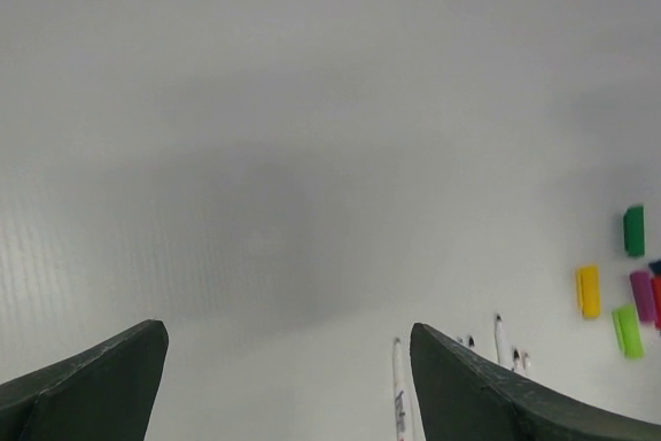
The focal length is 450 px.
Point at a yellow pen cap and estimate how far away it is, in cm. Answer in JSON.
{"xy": [586, 275], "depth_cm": 34.3}
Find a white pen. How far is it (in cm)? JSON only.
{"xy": [403, 404], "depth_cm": 28.9}
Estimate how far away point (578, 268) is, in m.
0.347
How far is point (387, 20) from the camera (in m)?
0.345
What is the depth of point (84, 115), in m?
0.274
